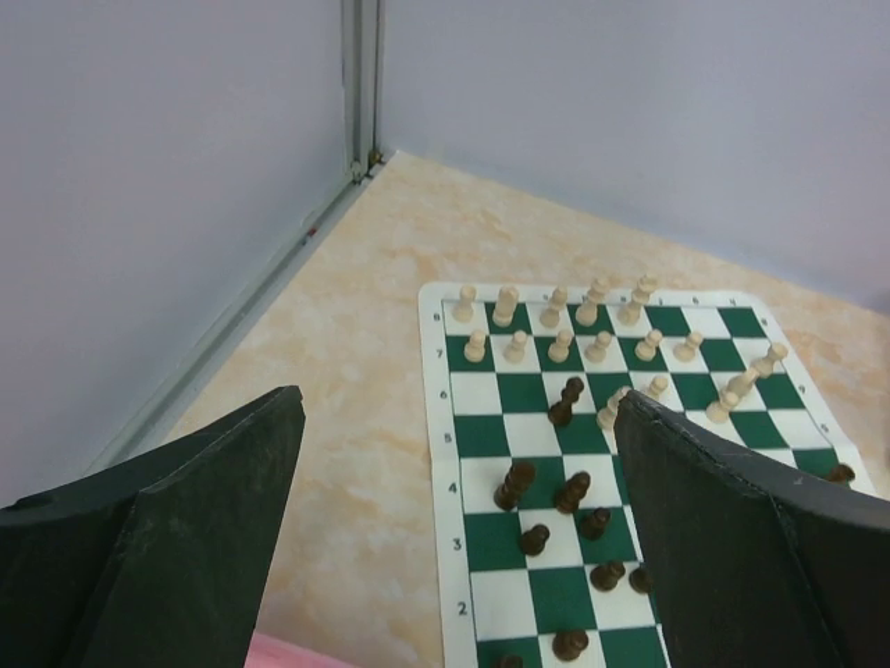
Q: State whether the small dark pawn at column 533, row 542 appears left or right of the gripper. Reply in plain English.
A: The answer is right.
Q: What is the remaining forward travel for the fingers to reach the small dark pawn at column 533, row 542 in centimetres? Reply in plain English.
A: Looks like 3.5 cm.
Q: I need the distance from the fingertips to the green-white checked board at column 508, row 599. (Unit: centimetres) Reply in plain English.
A: 22.5 cm in a straight line.
